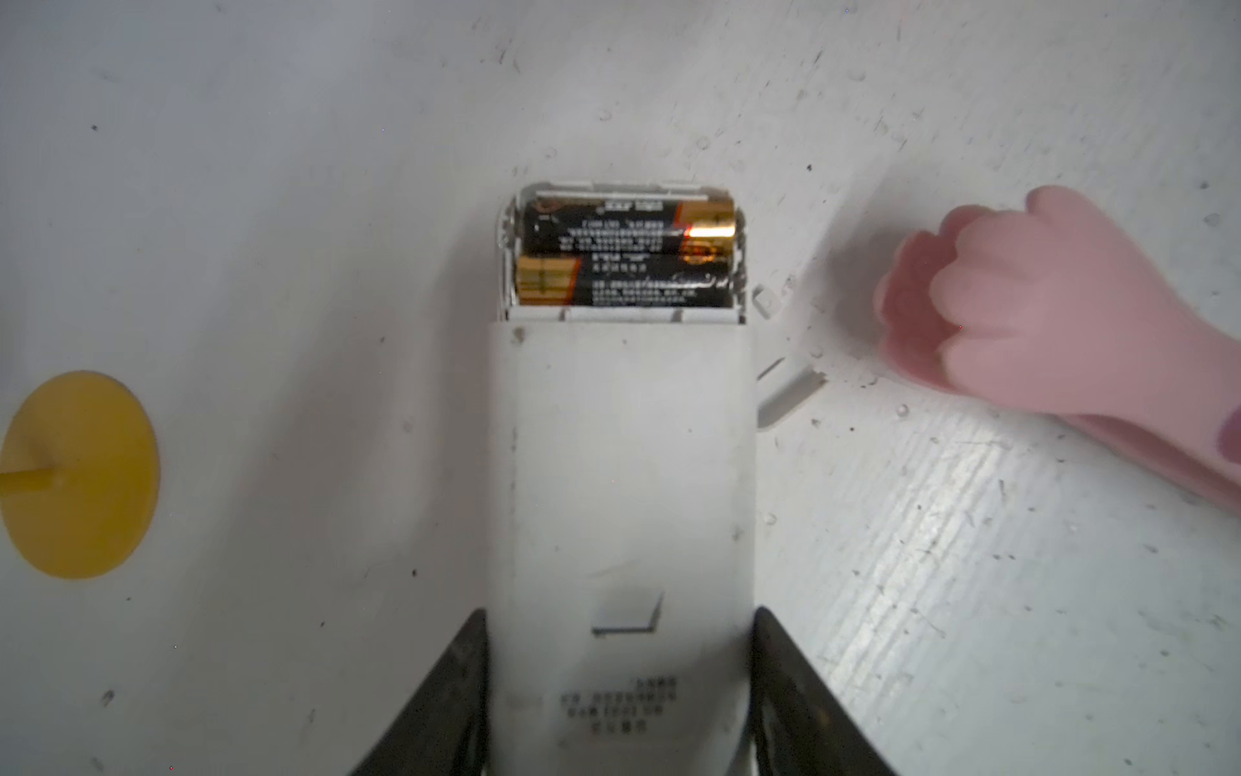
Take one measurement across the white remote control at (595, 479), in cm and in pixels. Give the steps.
True span ~ 5.1 cm
Opposite edges: (489, 478), (755, 481)
Span in pixels = sqrt((755 - 489)**2 + (481 - 478)**2) = 266 px
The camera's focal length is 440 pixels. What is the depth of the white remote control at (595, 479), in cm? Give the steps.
Depth = focal length * true span / span in pixels = 440 * 5.1 / 266 = 8.4 cm
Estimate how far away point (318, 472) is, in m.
0.155
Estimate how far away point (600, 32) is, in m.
0.144
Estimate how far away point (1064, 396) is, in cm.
9.3
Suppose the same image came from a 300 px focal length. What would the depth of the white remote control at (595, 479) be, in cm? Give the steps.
Depth = focal length * true span / span in pixels = 300 * 5.1 / 266 = 5.8 cm
